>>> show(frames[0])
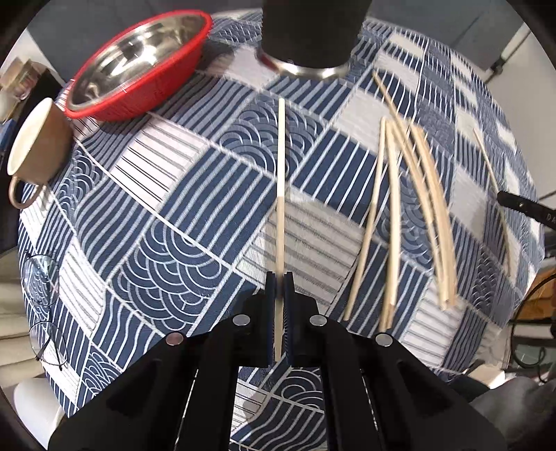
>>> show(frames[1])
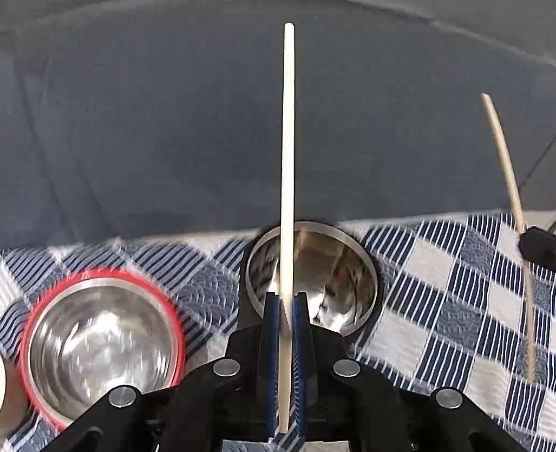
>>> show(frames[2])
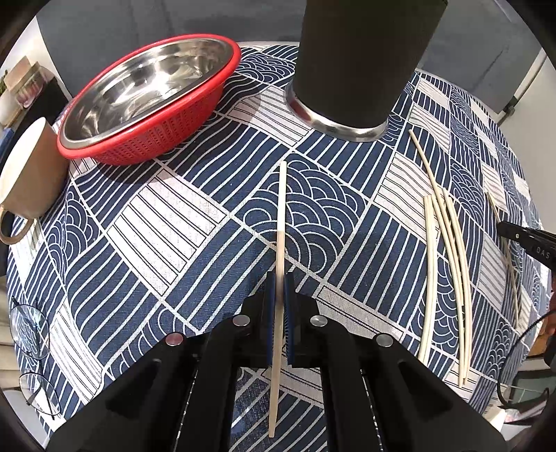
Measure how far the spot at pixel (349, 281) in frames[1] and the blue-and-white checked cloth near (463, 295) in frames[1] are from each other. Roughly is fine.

28 cm

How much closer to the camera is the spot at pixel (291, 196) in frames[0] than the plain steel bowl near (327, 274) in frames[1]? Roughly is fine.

11 cm

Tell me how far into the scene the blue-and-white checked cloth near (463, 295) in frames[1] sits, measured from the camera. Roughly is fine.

43 cm

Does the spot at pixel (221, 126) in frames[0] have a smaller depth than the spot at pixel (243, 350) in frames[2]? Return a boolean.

false

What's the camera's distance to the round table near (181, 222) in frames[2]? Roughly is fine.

14 cm

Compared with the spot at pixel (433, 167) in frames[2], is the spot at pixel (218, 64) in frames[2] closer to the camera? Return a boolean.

true

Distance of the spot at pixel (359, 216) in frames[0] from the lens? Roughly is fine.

17 cm

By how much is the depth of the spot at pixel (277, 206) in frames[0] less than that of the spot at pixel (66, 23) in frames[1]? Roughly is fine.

4 cm

